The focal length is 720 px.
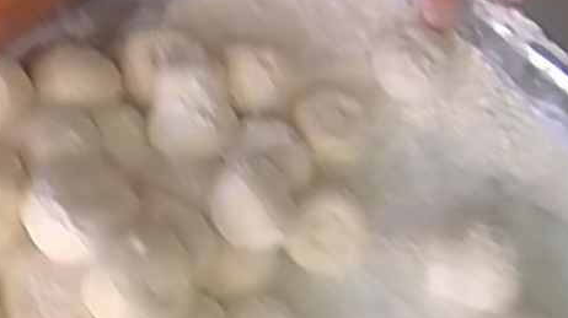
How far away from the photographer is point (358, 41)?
0.463 metres

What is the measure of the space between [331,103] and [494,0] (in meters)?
0.116

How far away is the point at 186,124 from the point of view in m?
0.394

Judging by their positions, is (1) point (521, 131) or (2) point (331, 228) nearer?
(2) point (331, 228)

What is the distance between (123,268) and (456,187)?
210mm

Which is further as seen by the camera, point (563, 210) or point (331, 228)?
point (563, 210)

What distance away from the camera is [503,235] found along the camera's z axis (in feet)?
1.215

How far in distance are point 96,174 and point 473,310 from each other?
0.212 metres

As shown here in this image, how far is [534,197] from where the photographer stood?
1.414ft

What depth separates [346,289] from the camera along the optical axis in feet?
1.317

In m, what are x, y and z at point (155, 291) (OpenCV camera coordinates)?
(-0.057, 0.059, 0.327)

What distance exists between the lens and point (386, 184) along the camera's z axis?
0.431m

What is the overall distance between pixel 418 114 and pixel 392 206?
0.198 ft

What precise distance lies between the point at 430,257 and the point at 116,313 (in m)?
0.166

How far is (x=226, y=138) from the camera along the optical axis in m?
0.403

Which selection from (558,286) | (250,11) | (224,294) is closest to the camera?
(224,294)

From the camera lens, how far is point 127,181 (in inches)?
14.87

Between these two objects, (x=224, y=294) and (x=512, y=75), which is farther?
(x=512, y=75)

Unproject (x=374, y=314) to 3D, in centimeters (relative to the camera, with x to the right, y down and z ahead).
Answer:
(5.0, 8.5, 39.9)

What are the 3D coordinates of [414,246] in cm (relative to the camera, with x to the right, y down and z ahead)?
(7.2, 4.8, 39.6)

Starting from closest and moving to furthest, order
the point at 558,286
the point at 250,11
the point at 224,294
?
the point at 224,294 < the point at 558,286 < the point at 250,11

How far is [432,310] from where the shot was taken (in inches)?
15.78

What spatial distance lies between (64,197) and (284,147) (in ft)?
0.396
